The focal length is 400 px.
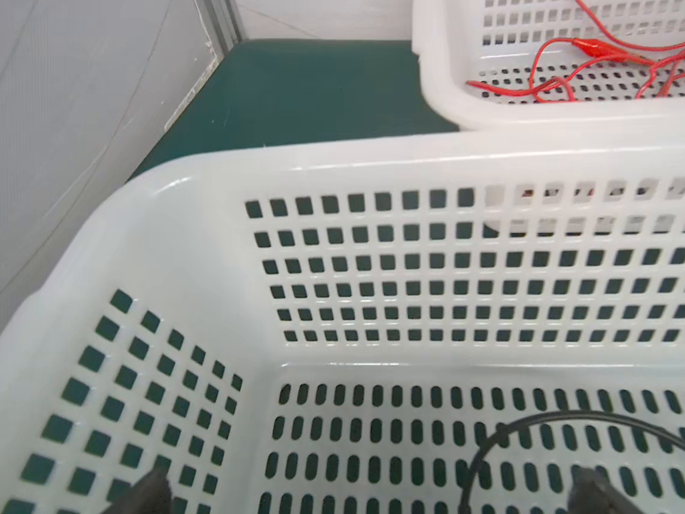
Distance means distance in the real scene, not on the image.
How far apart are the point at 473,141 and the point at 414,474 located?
0.132 metres

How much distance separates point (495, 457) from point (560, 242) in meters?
0.090

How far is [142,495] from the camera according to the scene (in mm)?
89

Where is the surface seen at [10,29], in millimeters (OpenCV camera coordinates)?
(-222, -142, 287)

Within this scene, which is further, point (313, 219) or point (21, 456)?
point (313, 219)

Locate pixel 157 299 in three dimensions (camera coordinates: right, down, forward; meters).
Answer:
(-0.070, 0.015, 0.159)

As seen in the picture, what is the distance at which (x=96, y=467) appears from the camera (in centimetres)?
13.0

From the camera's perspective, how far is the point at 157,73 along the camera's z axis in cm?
40.8

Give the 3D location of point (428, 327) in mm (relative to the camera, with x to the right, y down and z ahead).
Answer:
(40, 31, 184)

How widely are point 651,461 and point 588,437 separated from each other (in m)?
0.023

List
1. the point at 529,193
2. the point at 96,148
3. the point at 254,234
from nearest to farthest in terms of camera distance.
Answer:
the point at 529,193 → the point at 254,234 → the point at 96,148

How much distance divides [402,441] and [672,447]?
0.114 meters

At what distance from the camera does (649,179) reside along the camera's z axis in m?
0.134

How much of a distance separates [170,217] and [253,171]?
0.035 meters

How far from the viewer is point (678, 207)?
136 millimetres

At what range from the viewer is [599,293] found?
0.160m

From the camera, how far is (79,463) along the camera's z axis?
0.126 m

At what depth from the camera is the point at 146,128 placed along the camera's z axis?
1.320ft

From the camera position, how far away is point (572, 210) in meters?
0.142

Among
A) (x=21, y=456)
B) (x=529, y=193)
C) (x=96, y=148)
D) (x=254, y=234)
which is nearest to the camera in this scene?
(x=21, y=456)

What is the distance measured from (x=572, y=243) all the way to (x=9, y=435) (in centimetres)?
18.7

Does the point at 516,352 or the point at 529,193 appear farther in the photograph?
the point at 516,352

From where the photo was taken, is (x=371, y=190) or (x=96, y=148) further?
(x=96, y=148)
